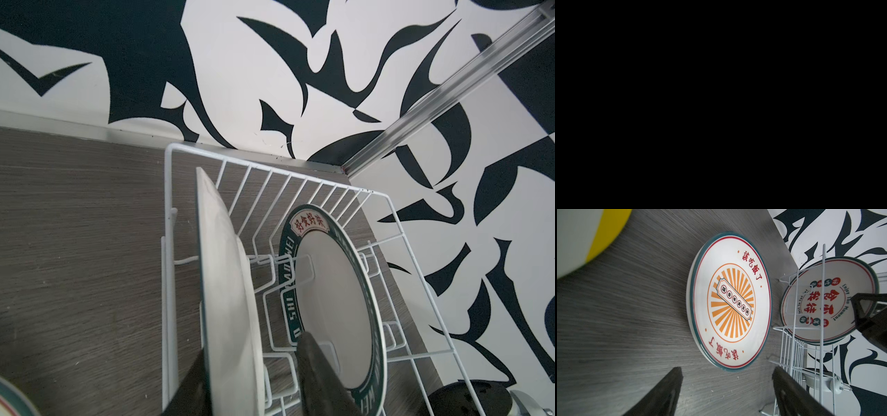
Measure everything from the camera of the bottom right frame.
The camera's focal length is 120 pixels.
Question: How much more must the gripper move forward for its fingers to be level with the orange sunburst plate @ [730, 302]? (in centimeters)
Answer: approx. 11.4 cm

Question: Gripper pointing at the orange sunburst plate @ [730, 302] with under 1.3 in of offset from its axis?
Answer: yes

